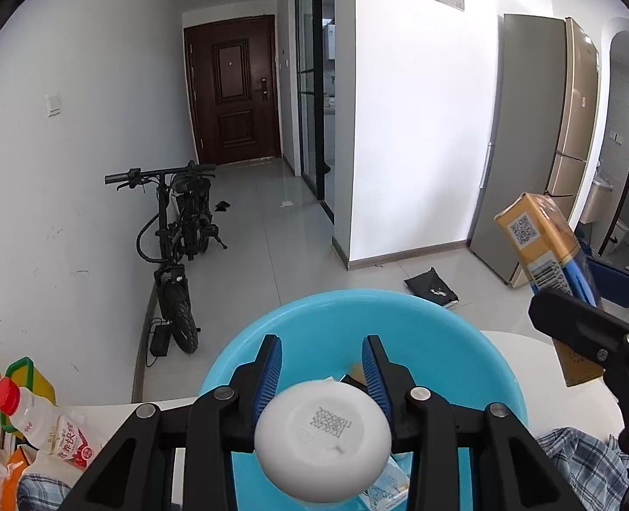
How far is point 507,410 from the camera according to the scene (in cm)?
5.7

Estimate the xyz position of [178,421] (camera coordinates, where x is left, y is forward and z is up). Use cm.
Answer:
(4.4, 6.5, -5.2)

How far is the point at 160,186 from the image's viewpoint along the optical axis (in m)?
0.937

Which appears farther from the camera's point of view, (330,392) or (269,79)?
(269,79)

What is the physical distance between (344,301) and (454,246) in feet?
5.909

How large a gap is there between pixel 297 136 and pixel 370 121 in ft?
6.233

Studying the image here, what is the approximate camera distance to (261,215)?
7.622 feet

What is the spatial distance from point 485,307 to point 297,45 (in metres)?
2.858

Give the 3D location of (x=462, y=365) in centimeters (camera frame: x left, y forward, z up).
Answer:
(-16.4, 24.7, -12.0)

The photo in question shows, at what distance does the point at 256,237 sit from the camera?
2031 mm

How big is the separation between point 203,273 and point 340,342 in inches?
62.40

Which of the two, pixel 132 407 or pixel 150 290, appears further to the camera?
pixel 150 290

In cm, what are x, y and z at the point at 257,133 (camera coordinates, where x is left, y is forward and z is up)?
(81.3, 349.2, 173.5)

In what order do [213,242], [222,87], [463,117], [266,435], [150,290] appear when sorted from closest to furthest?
[266,435], [463,117], [150,290], [213,242], [222,87]

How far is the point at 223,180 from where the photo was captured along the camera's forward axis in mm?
3146

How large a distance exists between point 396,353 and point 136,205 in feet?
5.538

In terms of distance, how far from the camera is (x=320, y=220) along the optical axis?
2212 mm

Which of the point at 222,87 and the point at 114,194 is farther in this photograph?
the point at 222,87

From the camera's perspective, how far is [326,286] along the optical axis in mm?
1562

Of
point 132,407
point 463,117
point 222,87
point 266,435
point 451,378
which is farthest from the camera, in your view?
point 222,87

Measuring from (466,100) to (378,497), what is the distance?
66.26 inches

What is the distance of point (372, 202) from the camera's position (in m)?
1.447

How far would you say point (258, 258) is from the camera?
1818 millimetres
